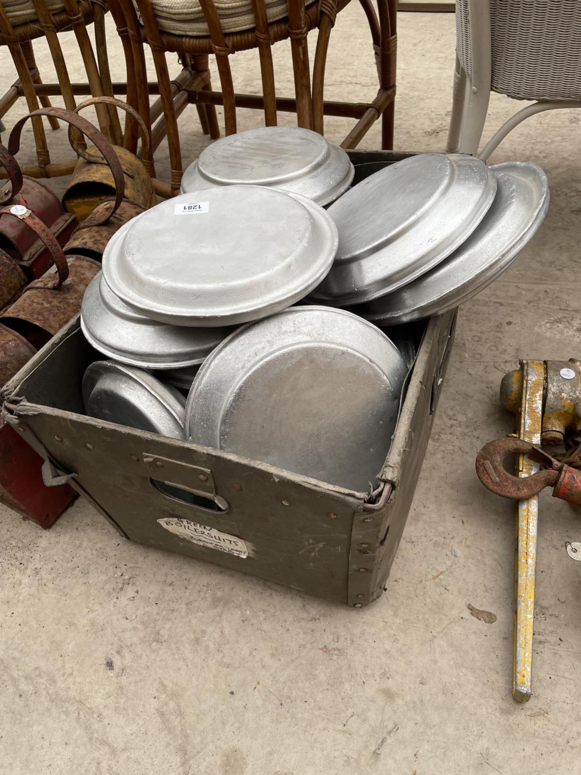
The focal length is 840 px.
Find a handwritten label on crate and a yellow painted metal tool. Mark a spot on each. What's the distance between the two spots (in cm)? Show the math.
Handwritten label on crate: pixel (206, 536), depth ≈ 95.1 cm
Yellow painted metal tool: pixel (526, 530), depth ≈ 98.6 cm
Offset across the image ≈ 37.3 cm
Depth offset = 98.6 - 95.1 = 3.5 cm
Straight-line distance = √(offset across the image² + depth offset²) = √(37.3² + 3.5²) = 37.5 cm
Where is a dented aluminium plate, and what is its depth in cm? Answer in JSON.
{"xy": [222, 256], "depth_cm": 89.6}
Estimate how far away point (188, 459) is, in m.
0.812
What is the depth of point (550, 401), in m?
1.059
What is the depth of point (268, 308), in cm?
85.8
